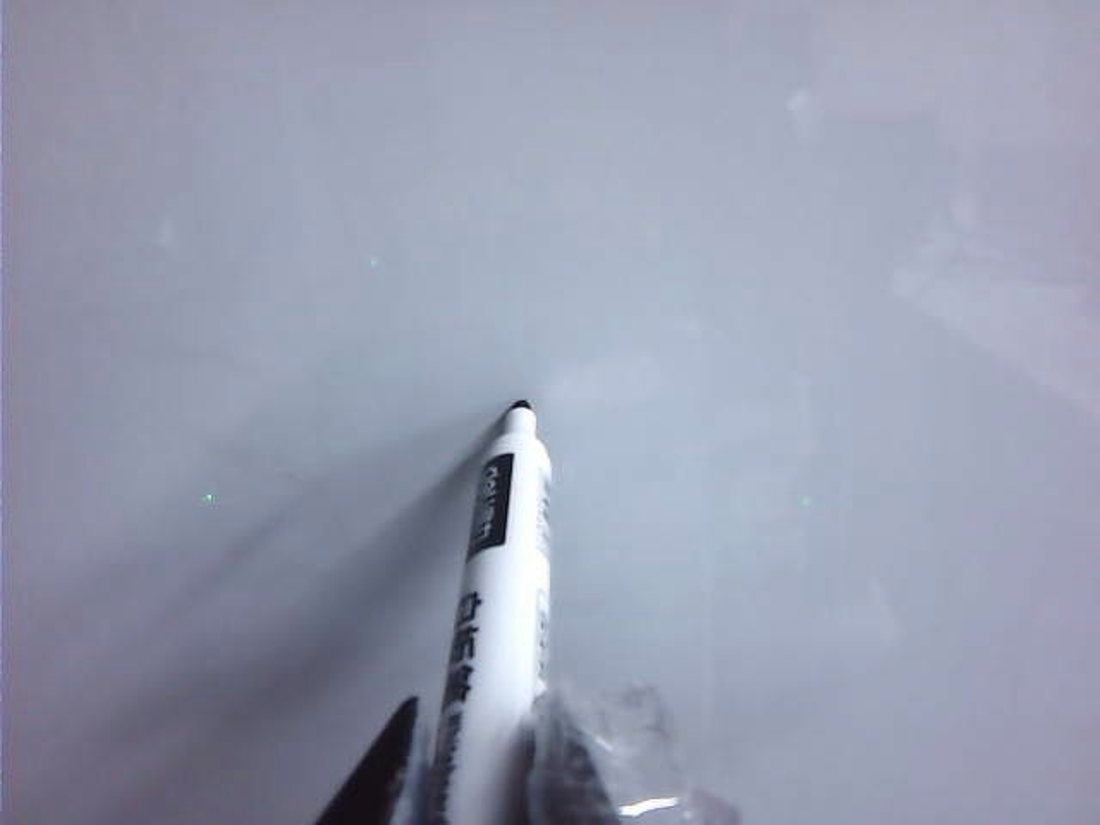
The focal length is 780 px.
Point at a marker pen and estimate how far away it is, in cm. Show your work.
Location: (499, 643)
Edge pixels: (457, 609), (547, 623)
Apparent span = sqrt((547 - 457)**2 + (623 - 609)**2) = 91 px
Physical span ~ 1.4 cm
Distance from the camera = focal length * physical span / apparent span = 780 * 1.4 / 91 = 12.0 cm
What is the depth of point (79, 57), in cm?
17.4
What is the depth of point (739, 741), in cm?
20.6
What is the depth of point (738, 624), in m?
0.197
